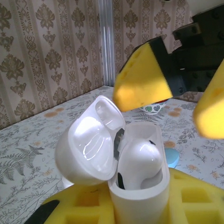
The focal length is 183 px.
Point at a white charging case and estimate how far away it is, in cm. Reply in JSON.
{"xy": [141, 196], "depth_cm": 5.4}
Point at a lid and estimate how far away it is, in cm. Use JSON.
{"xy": [85, 149], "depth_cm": 5.7}
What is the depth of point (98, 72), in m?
0.862
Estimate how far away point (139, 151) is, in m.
0.059
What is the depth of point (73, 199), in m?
0.062
